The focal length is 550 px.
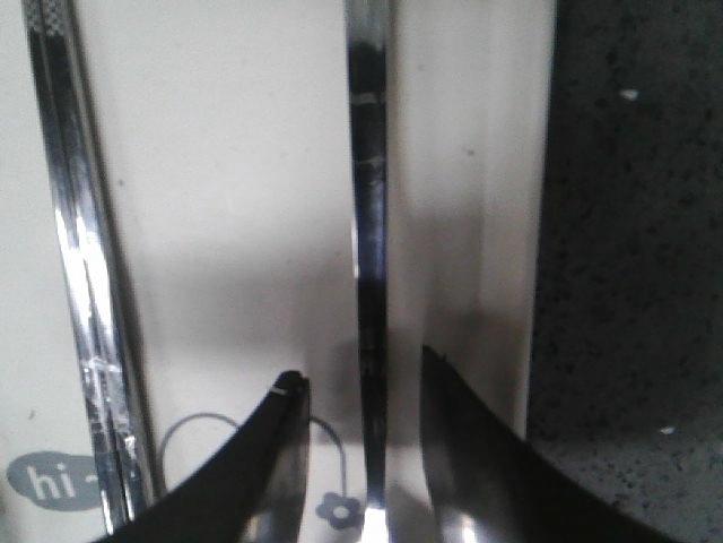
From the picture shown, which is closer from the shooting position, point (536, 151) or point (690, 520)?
point (536, 151)

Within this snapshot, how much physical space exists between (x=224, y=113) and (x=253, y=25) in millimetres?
18

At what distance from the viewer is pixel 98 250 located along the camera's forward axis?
0.409 feet

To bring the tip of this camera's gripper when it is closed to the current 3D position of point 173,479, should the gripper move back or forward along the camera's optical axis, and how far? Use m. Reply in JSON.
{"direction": "forward", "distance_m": 0.025}

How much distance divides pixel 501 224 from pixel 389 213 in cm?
2.3

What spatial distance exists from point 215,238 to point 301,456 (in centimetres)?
5.0

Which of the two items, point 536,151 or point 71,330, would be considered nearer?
point 536,151

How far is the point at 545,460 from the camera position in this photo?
0.078m

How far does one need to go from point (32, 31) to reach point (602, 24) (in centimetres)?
11.2

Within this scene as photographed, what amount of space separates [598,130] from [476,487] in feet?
0.240

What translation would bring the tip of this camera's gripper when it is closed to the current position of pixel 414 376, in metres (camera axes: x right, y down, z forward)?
(0.010, -0.005, 0.012)

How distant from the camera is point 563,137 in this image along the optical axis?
0.112 m

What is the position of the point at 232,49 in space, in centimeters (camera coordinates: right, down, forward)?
(-2.5, -4.2, 11.2)

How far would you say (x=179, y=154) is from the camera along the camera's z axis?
119 millimetres

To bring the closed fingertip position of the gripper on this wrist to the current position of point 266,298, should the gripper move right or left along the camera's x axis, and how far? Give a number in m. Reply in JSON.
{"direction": "left", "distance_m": 0.024}

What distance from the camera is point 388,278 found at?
0.122m

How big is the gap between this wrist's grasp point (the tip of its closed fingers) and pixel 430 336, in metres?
0.022

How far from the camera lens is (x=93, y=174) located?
0.395ft

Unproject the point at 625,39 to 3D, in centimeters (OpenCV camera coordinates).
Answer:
(5.1, -4.2, 10.7)

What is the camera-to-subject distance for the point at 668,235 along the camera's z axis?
116mm

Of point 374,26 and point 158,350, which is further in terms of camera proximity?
point 158,350

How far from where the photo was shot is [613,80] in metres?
0.109

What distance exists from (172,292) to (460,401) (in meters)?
0.070

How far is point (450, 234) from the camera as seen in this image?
4.66 inches

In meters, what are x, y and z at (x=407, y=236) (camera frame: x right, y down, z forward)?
(0.011, -0.005, 0.119)
